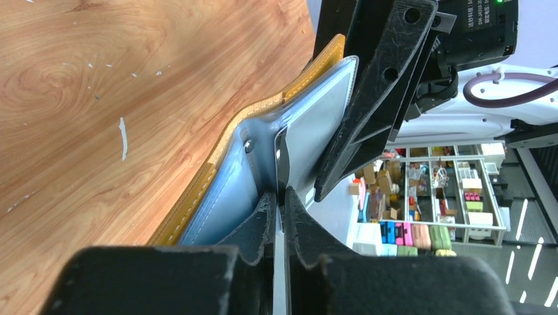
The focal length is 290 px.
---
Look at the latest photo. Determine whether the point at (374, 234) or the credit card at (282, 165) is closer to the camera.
credit card at (282, 165)
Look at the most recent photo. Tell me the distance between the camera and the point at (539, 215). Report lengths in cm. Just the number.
401.1
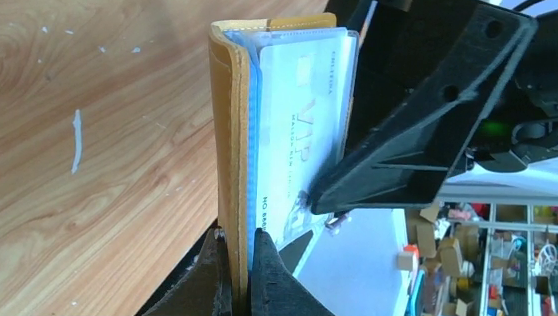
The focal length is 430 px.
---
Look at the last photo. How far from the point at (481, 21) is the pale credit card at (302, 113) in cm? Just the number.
9.6
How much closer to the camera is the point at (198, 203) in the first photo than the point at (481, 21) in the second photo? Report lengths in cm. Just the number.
11.1
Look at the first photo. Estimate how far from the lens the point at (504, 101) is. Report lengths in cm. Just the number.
32.1
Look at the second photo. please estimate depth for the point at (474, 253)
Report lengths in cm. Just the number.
470.1
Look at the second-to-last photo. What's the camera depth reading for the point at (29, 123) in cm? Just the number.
16.8
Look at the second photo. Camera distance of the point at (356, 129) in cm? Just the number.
25.9
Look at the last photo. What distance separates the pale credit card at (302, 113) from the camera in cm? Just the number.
17.6
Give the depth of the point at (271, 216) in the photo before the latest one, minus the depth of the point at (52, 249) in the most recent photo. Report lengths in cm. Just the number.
-10.5
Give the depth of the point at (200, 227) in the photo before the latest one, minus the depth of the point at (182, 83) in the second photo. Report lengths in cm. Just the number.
-20.6
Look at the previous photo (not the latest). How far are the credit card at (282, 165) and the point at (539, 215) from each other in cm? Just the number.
538.7
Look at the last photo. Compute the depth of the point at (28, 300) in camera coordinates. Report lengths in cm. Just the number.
19.5
